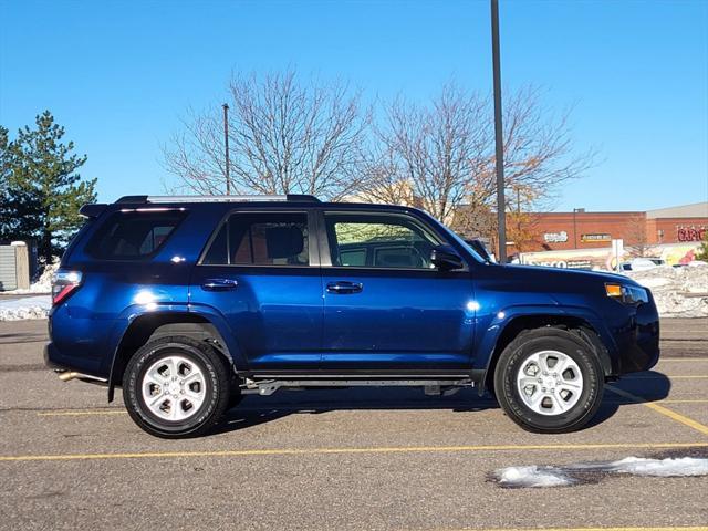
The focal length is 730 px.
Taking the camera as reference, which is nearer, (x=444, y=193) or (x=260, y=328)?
(x=260, y=328)

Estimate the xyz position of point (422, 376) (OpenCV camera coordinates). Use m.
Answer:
(0.55, 0.90, 5.92)

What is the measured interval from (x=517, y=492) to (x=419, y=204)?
18.3 m

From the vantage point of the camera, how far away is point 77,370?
594 centimetres

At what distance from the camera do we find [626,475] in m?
4.75

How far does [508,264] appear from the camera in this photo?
6281 millimetres

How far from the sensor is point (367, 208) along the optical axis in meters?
6.30

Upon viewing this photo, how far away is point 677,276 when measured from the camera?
2619cm

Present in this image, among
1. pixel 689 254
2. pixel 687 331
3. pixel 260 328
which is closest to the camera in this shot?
pixel 260 328

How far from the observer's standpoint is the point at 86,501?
4402 mm

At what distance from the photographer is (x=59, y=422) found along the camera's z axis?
6.61 metres

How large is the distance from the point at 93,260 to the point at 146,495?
2.30m

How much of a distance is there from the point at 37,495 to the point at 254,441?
5.70 feet

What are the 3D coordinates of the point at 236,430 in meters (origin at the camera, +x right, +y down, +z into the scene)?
(-1.00, 1.40, 6.21)

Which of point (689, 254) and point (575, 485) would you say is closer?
point (575, 485)

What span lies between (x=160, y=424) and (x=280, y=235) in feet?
5.91

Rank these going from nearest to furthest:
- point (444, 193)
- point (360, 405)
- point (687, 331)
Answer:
point (360, 405) → point (687, 331) → point (444, 193)

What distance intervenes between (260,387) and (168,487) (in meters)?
1.46

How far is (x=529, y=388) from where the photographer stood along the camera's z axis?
19.5ft

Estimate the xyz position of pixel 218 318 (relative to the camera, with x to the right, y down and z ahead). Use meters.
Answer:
(-1.08, 0.42, 5.85)

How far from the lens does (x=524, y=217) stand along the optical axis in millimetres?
45000

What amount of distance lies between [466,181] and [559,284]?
1692 cm

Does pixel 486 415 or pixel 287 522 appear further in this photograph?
pixel 486 415
